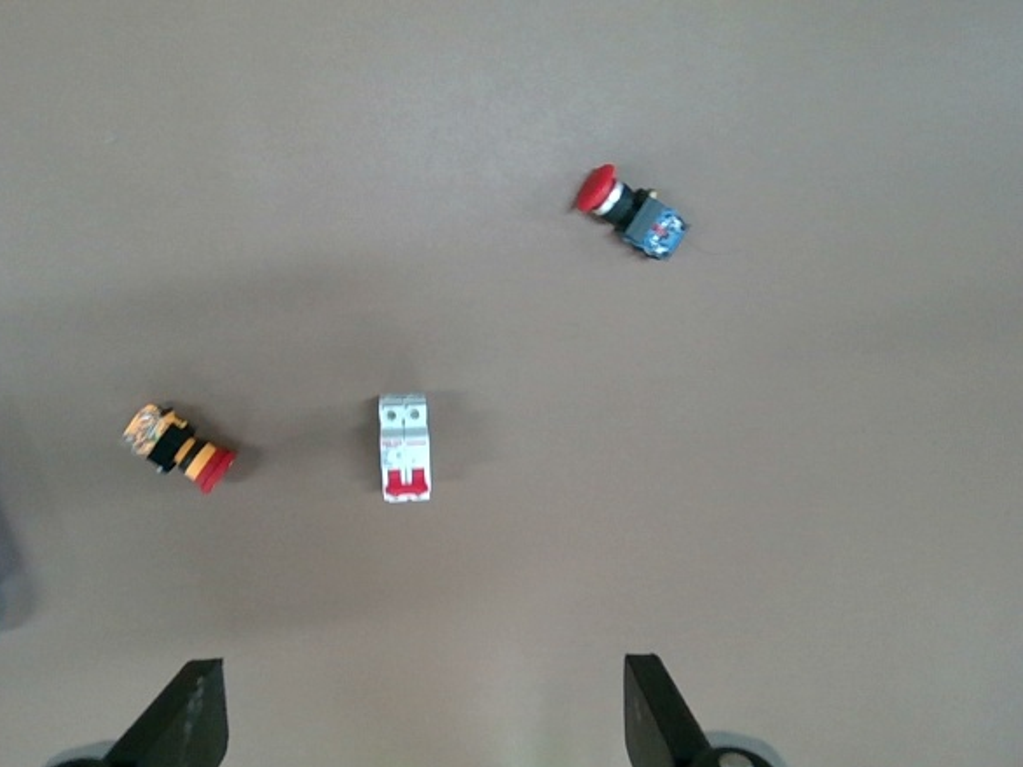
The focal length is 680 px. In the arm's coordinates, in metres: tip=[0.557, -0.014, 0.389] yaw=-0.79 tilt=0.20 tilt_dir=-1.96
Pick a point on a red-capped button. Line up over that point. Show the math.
Red-capped button: pixel (631, 210)
Spot straight below the gripper: (411, 353)
Gap right in the picture: about 0.164 m
Gap up in the picture: about 0.105 m
Picture right, in the arm's axes = (cos(yaw), sin(yaw)) = (cos(-0.79), sin(-0.79)) = (0.704, -0.710)
Picture up, in the arm's axes = (-sin(yaw), cos(yaw)) = (0.710, 0.704)
Move = gap right * picture right + gap up * picture up = 0.164 * (0.704, -0.710) + 0.105 * (0.710, 0.704) = (0.190, -0.043) m
Goal = tip + move = (0.557, -0.014) + (0.190, -0.043) = (0.747, -0.057) m
Distance to move = sqrt(0.190^2 + (-0.043)^2) = 0.195 m
Lined up before the move (within 0.02 m)? 0.195 >= 0.02, so no
